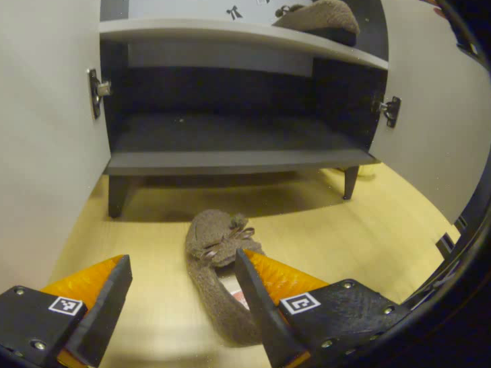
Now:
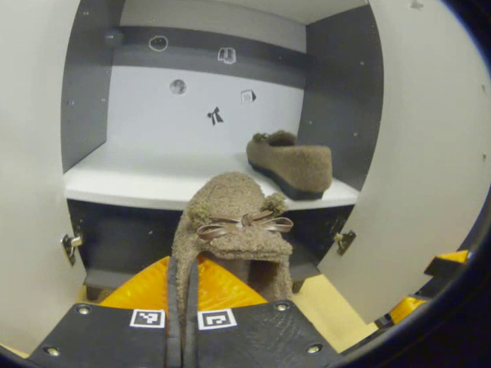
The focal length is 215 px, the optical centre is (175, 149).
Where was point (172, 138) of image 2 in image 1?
hidden
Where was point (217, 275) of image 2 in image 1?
on the gripper
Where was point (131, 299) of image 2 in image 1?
on the gripper
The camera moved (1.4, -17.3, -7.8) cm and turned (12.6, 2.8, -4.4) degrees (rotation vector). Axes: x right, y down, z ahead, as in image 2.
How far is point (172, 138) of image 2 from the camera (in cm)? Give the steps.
Match in image 1: hidden, so can't triangulate
Depth ≈ 47.5 cm
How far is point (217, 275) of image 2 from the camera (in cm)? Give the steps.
Match in image 1: it moves with the camera, so can't triangulate
Depth ≈ 10.1 cm
